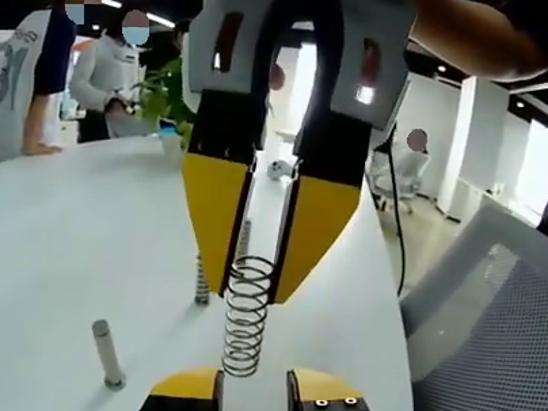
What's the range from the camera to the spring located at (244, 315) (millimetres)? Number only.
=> 96
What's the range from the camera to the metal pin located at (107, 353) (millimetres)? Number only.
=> 137
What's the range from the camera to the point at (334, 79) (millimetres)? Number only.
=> 89
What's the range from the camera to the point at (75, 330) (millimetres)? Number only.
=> 184
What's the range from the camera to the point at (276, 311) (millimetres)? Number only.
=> 270
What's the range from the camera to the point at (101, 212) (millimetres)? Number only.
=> 417
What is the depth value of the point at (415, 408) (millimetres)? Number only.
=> 192
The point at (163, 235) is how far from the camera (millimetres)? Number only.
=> 382
